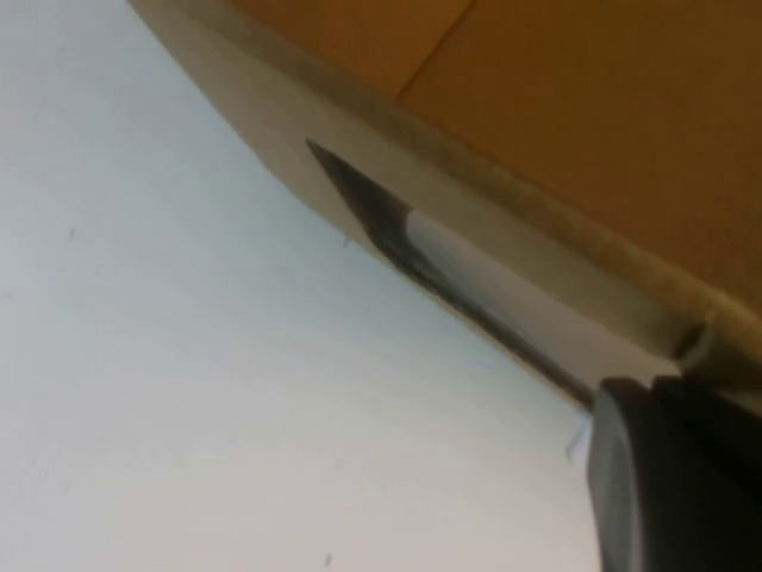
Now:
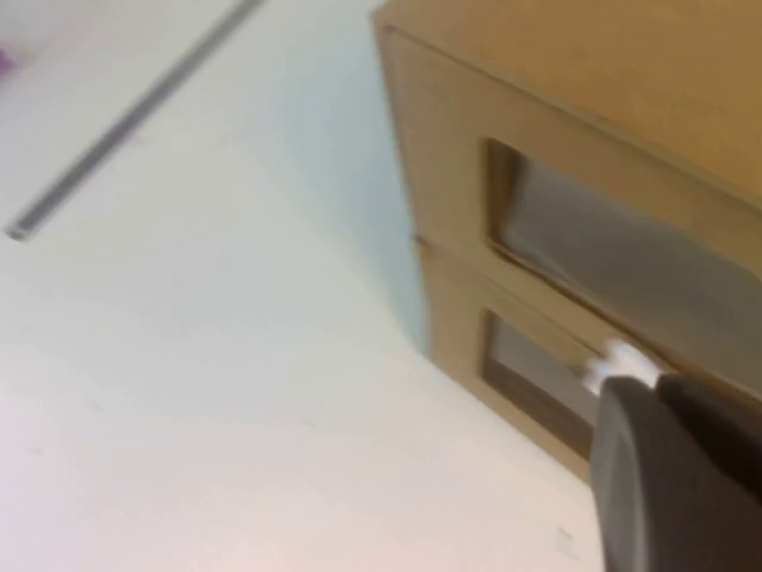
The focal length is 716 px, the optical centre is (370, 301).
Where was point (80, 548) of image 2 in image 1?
[69, 400]
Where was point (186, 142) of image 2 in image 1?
out of view
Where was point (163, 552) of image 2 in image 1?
[173, 398]
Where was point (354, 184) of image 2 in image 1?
out of view
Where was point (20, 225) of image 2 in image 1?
out of view
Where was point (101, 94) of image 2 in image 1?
out of view
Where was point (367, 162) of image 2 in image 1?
out of view
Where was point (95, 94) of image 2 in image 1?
out of view
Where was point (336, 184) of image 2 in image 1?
out of view
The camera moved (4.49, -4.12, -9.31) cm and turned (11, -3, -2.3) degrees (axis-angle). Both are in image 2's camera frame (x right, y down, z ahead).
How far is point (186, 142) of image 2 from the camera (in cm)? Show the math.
In image 1: out of view, so can't triangulate
Estimated depth ≈ 69.7 cm
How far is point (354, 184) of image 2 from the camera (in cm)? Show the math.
In image 1: out of view, so can't triangulate
Estimated depth ≈ 62.2 cm
